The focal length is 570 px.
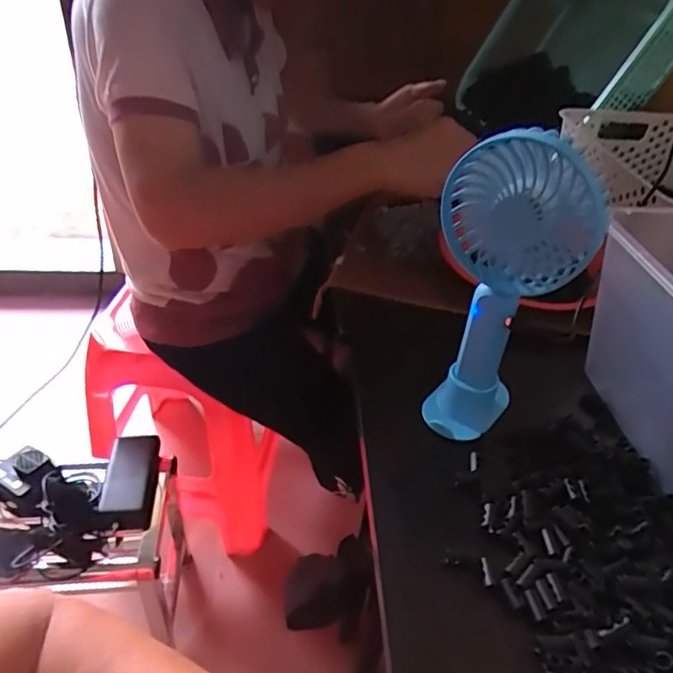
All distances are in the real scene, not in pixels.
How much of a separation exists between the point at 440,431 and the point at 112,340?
2.286 ft

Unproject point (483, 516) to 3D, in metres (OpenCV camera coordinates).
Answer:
(0.097, 0.119, 0.374)

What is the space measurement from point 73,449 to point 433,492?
99.6cm

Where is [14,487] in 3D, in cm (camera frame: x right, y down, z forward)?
(-46.2, 21.7, 81.5)

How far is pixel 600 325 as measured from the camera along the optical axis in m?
0.473

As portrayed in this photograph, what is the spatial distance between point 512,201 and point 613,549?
22.6cm

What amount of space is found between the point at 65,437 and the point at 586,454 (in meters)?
1.041

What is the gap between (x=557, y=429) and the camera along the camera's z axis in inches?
17.46

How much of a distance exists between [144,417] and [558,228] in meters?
1.211

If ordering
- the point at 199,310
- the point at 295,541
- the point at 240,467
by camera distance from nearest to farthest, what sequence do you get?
the point at 199,310
the point at 240,467
the point at 295,541

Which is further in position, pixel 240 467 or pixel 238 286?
pixel 240 467

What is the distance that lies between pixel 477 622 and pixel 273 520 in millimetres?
980

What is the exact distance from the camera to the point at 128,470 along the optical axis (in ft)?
2.852

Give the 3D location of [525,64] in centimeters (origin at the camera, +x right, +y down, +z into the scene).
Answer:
(38.7, -55.6, 116.2)

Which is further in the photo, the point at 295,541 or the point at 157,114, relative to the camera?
the point at 295,541

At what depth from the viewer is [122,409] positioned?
3.831 ft

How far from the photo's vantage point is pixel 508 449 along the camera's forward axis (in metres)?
0.420

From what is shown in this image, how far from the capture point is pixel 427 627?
1.069 feet

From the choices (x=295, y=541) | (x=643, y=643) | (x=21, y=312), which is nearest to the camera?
(x=643, y=643)

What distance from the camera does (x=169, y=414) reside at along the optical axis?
1489mm

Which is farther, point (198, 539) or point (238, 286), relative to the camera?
point (198, 539)

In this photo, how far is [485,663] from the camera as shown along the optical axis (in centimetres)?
31.2

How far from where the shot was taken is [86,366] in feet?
3.366
